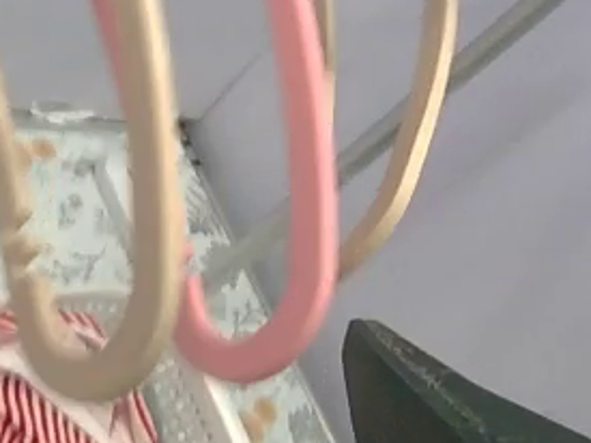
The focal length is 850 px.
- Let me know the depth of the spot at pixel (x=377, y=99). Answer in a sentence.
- The spot at pixel (x=377, y=99) has a depth from the camera of 926 mm.
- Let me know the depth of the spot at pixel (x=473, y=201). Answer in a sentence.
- The spot at pixel (x=473, y=201) has a depth from the camera of 866 mm.
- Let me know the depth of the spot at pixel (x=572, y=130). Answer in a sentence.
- The spot at pixel (x=572, y=130) has a depth from the camera of 810 mm.
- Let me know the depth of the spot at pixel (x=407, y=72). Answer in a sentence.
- The spot at pixel (x=407, y=72) has a depth from the camera of 905 mm.
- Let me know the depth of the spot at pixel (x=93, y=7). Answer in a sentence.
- The spot at pixel (x=93, y=7) has a depth from the camera of 789 mm.
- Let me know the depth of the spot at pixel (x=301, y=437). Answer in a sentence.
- The spot at pixel (x=301, y=437) has a depth from the camera of 875 mm.
